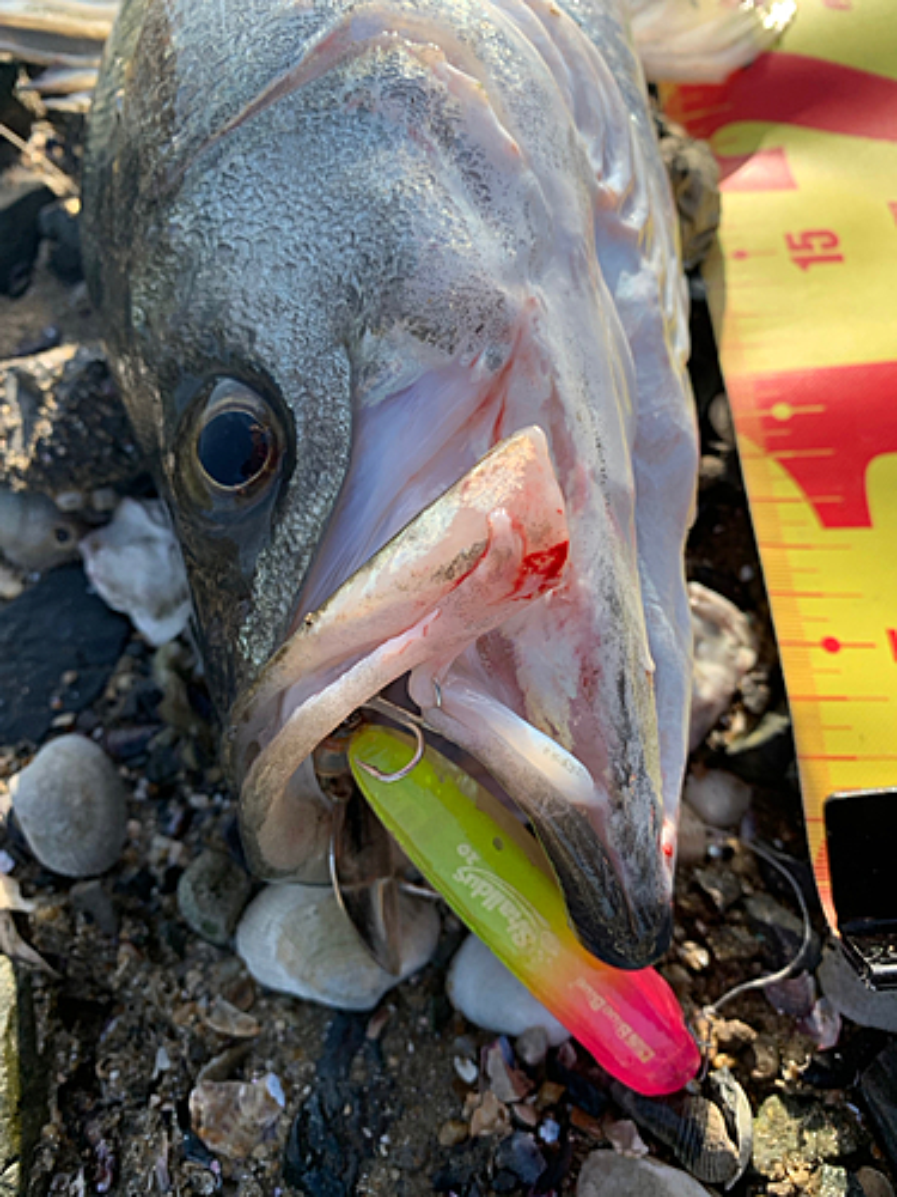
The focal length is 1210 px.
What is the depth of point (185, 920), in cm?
23.5
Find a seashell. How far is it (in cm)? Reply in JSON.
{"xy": [326, 946], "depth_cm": 22.4}
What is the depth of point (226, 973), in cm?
22.9
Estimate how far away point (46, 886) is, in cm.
23.9
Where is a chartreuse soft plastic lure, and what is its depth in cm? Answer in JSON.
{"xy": [522, 913], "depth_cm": 19.6}
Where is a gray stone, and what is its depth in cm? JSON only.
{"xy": [72, 807], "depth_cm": 23.8}
